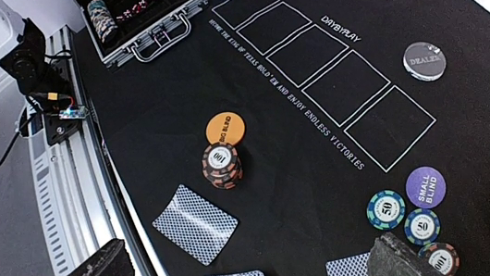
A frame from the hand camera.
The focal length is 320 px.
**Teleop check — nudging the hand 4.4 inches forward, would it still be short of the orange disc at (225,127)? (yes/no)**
yes

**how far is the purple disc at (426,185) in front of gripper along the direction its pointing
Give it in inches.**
6.2

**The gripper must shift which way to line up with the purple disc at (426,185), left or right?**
right

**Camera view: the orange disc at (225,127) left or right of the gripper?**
left

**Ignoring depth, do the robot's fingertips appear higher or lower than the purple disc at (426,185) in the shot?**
lower

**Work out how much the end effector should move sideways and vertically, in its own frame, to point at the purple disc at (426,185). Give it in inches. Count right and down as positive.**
(7.6, 4.9)

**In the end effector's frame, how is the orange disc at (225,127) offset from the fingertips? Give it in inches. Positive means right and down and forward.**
(-1.1, 4.5, 10.7)

